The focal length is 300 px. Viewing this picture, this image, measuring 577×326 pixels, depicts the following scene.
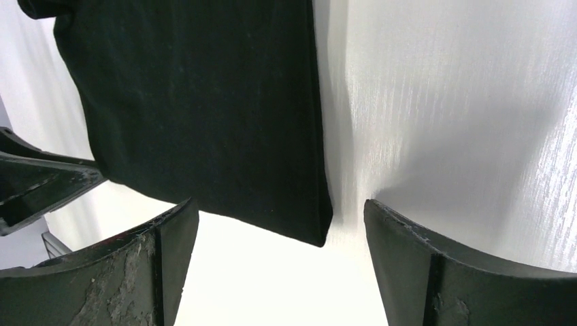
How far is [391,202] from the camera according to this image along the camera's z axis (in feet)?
0.47

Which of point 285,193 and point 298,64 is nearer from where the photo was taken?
point 298,64

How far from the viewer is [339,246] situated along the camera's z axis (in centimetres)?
17.0

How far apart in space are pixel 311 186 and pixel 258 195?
0.04m

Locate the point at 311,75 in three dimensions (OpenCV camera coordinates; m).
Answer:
(0.011, -0.044, 0.145)

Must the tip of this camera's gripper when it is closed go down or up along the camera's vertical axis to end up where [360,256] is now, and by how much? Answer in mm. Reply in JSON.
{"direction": "down", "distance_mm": 30}

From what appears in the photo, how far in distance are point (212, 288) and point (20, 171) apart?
19.6 centimetres

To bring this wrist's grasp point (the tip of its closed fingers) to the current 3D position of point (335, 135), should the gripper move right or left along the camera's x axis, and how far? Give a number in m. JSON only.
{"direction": "right", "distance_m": 0.028}

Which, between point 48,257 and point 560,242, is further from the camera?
point 48,257

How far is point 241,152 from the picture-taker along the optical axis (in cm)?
18.9

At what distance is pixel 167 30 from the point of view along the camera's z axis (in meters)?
0.20

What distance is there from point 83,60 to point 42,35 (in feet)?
0.39

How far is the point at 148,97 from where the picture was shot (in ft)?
0.76

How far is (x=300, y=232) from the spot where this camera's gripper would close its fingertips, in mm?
39

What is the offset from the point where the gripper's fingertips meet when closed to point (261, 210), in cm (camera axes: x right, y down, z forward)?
(-1.4, 0.9, 4.6)

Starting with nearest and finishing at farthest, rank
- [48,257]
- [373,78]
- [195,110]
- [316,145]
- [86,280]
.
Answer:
[86,280] → [373,78] → [316,145] → [195,110] → [48,257]

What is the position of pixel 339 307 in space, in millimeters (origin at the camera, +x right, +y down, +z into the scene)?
(32, 89, 184)

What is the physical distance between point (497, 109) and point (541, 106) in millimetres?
13

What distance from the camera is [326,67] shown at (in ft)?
0.47

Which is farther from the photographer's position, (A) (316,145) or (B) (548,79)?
(A) (316,145)

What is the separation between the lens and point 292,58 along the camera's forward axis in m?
0.15

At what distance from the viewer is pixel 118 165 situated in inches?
11.74

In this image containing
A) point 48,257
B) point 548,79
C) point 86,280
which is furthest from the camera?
point 48,257

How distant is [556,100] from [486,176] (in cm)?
3.4

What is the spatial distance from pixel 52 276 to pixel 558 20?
0.497ft

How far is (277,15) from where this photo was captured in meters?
0.14

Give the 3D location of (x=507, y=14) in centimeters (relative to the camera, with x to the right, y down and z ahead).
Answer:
(7.4, -5.1, 9.9)
